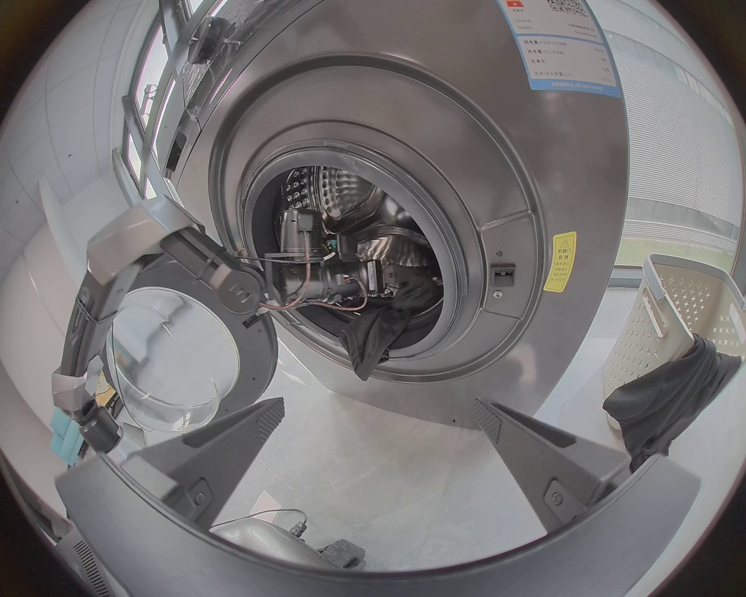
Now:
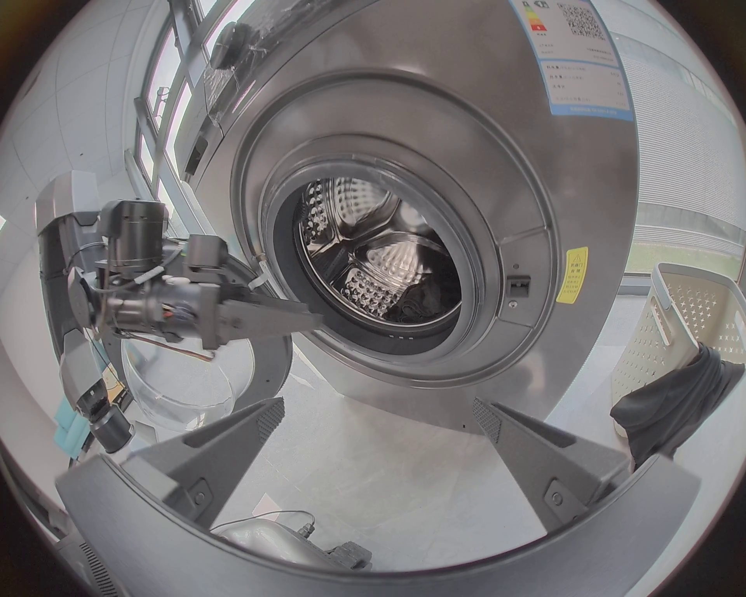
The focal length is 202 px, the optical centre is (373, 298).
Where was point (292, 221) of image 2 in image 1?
[272, 214]
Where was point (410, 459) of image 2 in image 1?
[401, 455]
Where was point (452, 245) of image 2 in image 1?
[431, 233]
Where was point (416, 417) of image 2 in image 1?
[406, 412]
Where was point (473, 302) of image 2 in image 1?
[456, 292]
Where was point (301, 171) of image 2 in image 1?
[275, 161]
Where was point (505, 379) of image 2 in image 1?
[493, 372]
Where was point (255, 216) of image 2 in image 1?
[234, 210]
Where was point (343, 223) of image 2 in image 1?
[328, 217]
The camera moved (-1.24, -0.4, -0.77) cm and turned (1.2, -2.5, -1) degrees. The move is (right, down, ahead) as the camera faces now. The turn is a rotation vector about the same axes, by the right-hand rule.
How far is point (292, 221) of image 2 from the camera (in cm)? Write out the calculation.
In image 1: (272, 214)
Lens distortion: too large to triangulate
Depth ≈ 29.6 cm
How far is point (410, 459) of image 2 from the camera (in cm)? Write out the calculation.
In image 1: (401, 455)
Lens distortion: too large to triangulate
Depth ≈ 43.6 cm
